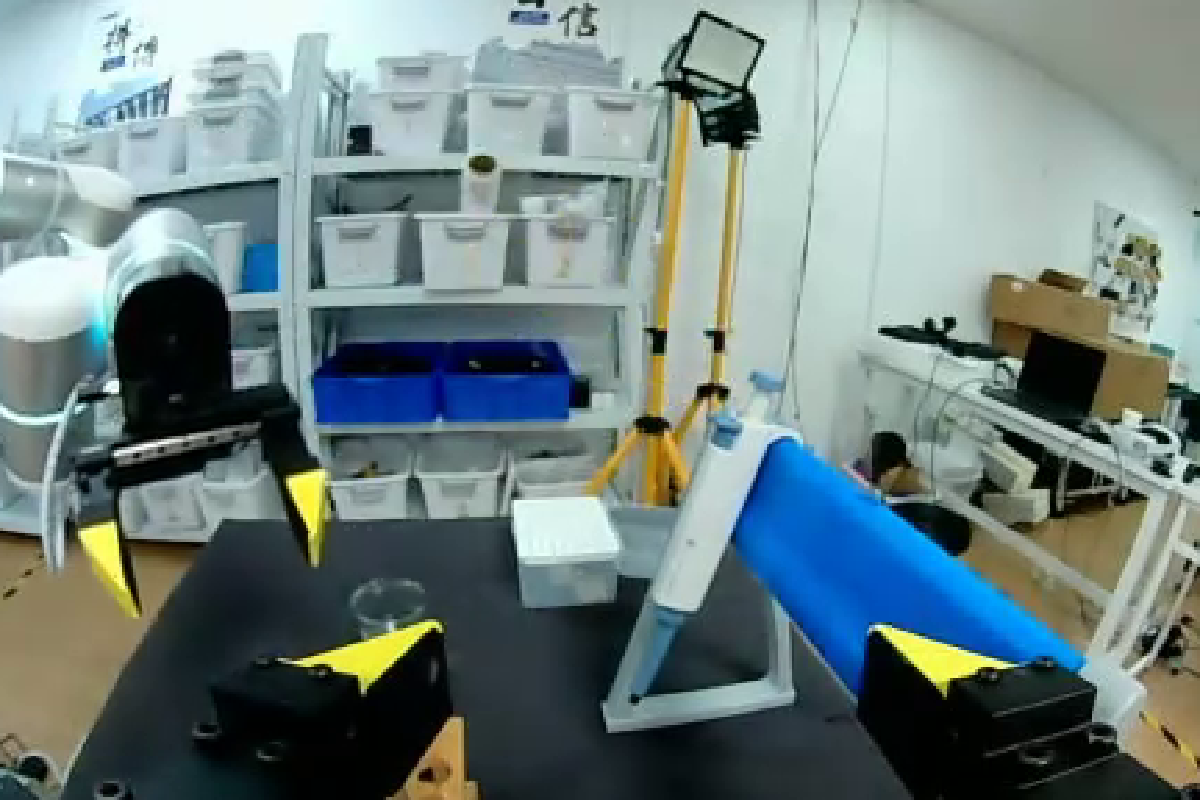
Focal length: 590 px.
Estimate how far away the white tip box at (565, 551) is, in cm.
60.1
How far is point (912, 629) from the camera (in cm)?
19.3
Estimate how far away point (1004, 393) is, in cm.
184.6
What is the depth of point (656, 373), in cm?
186.0
